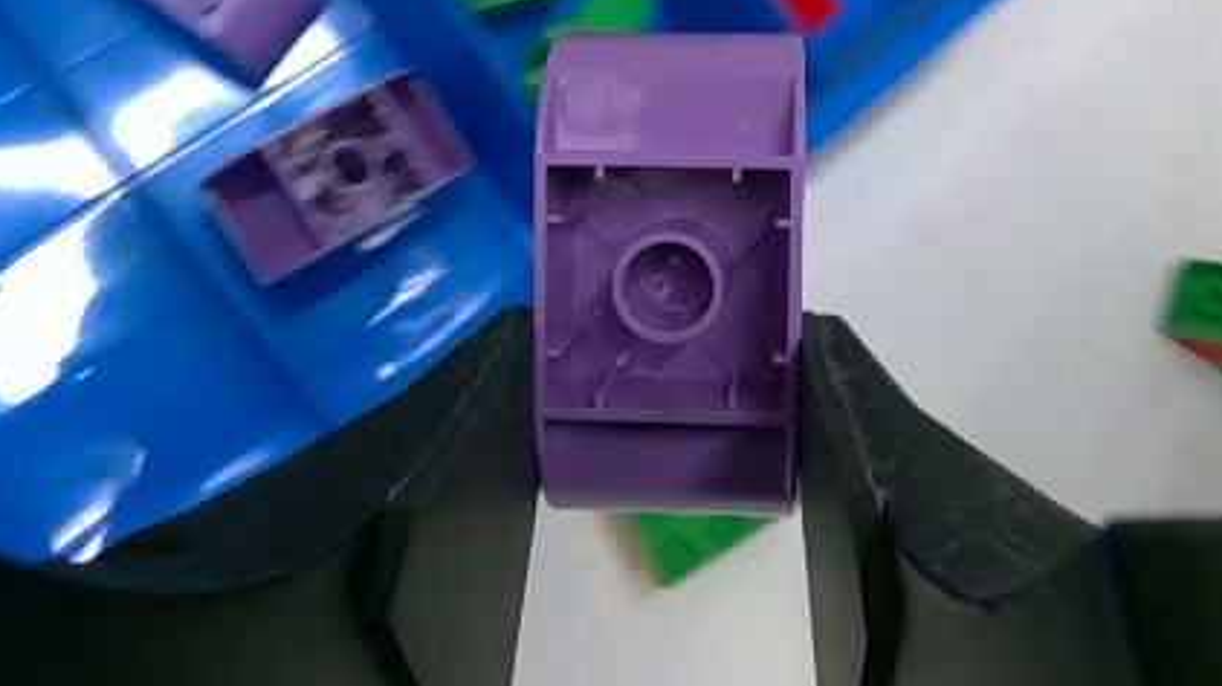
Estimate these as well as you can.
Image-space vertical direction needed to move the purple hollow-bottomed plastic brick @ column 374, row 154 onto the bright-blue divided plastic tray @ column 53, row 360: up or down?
Down
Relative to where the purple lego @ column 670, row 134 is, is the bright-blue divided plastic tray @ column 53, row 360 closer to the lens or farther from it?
Farther
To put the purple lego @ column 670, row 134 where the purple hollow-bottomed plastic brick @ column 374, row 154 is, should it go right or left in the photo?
Left
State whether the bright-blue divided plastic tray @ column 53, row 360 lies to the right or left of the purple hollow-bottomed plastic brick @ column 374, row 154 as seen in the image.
Left
